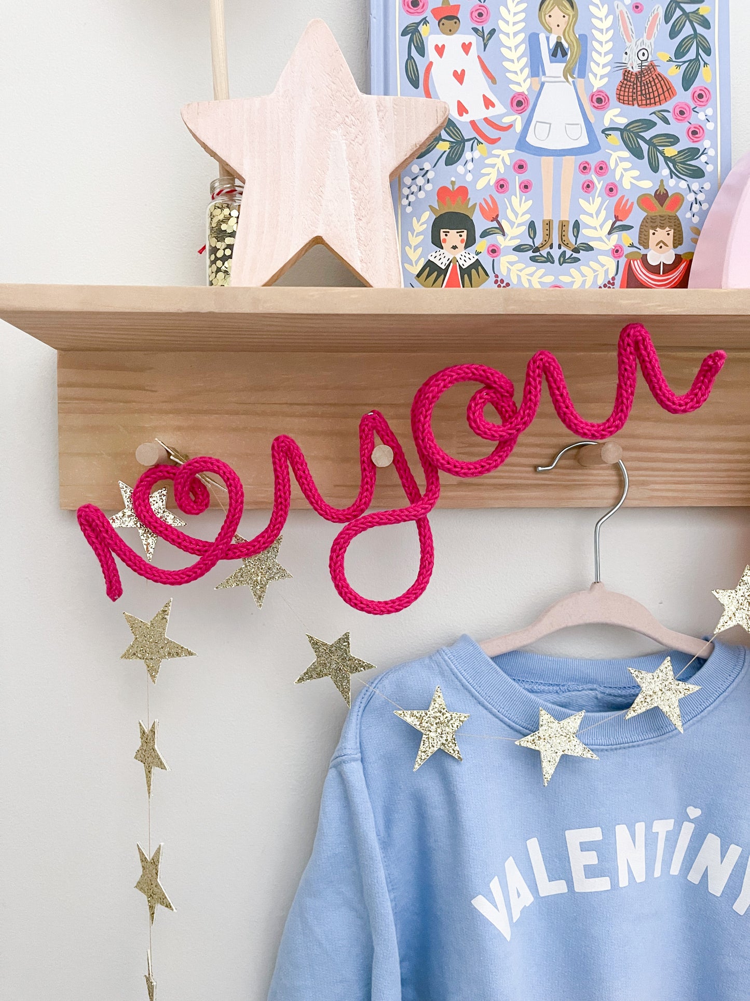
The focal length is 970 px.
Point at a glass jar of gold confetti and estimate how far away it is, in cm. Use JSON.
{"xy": [222, 228], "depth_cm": 50.9}
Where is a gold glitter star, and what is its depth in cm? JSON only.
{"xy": [153, 642], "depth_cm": 54.3}
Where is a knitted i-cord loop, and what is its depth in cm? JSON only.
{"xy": [368, 428], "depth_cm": 49.1}
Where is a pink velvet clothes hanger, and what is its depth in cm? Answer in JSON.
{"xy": [596, 603], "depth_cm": 57.2}
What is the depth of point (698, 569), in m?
0.604
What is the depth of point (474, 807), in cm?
54.6
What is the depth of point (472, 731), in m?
0.557
